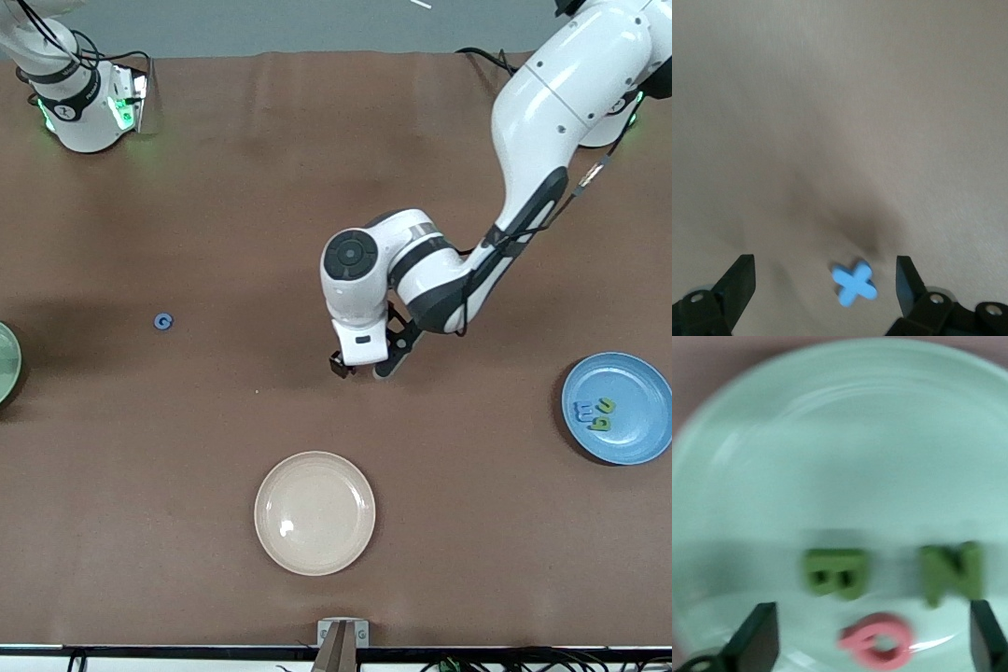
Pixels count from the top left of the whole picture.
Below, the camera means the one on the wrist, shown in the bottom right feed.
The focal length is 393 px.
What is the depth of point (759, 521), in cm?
18.4
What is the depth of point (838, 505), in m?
0.181
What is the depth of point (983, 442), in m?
0.167
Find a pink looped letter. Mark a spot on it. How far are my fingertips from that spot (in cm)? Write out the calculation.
Where the fingertips would meet: at (873, 613), depth ≈ 16.4 cm
Pink looped letter: at (874, 645), depth ≈ 20.1 cm
Forward = object depth − fingertip depth = 20.1 − 16.4 = 3.7 cm
Right of the fingertips ≈ -0.2 cm
Down from the fingertips ≈ 3.0 cm
Straight-line distance = √(forward² + right² + down²) = √(3.7² + (-0.2)² + 3.0²) = 4.8 cm
